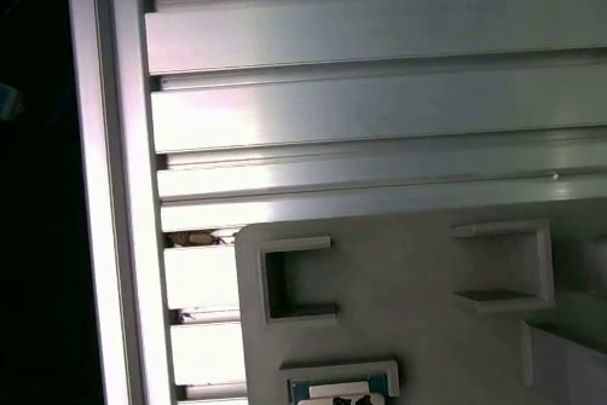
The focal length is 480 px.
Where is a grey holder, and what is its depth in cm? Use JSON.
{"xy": [509, 252], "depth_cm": 23.7}
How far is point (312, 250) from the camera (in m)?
0.241
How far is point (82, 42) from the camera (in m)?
0.239
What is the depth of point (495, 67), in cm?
24.3
